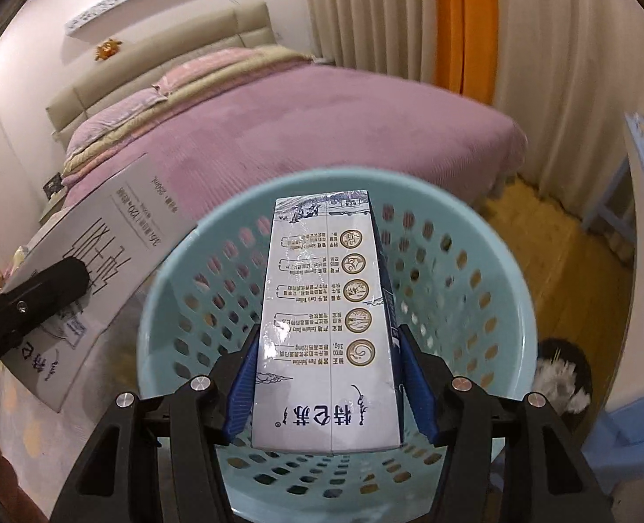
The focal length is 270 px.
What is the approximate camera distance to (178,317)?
0.186 m

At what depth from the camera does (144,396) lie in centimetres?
12.6

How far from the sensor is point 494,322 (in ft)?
0.533

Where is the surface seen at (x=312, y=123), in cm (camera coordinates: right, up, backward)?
(-3.3, 41.1, -73.2)

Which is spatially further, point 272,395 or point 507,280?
point 507,280

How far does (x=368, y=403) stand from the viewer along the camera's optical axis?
8.0 cm

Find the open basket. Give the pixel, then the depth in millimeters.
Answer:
(487, 244), 171 millimeters

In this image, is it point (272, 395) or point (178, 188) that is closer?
point (272, 395)

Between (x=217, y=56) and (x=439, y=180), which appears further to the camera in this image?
(x=217, y=56)

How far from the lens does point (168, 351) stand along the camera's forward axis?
162 millimetres

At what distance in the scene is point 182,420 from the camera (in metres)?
0.053

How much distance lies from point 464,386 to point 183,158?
901 millimetres

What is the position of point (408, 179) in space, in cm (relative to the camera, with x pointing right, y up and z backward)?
(7.4, 7.1, -21.8)

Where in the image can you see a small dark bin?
[562,376]

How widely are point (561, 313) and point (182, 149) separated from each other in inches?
61.41

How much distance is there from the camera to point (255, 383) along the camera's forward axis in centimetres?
9.0

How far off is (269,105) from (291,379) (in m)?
1.072

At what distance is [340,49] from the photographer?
179.7 centimetres

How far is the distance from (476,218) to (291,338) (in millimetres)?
165
